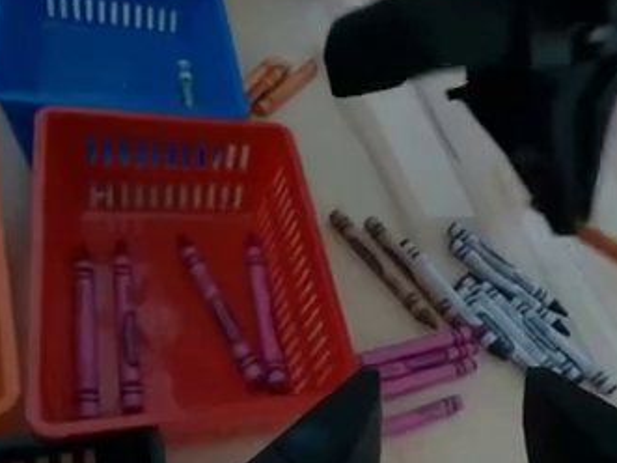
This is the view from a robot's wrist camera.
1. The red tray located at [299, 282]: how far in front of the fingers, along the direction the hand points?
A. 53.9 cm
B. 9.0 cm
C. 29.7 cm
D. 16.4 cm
D
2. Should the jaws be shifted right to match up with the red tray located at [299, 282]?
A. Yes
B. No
B
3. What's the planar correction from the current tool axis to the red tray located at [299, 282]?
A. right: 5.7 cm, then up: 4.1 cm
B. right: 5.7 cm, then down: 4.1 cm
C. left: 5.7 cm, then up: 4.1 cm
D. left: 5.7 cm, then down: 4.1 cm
D
